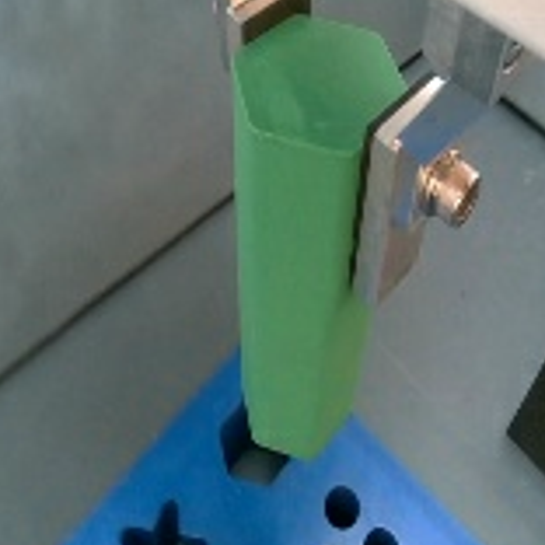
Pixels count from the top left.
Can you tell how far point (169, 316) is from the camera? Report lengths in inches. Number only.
16.1
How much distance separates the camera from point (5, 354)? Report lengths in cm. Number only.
37.7
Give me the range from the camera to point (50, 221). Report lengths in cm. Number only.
38.9
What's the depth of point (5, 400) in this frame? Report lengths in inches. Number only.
14.7
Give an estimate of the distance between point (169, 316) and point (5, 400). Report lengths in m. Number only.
0.119
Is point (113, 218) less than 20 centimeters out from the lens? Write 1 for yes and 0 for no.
0
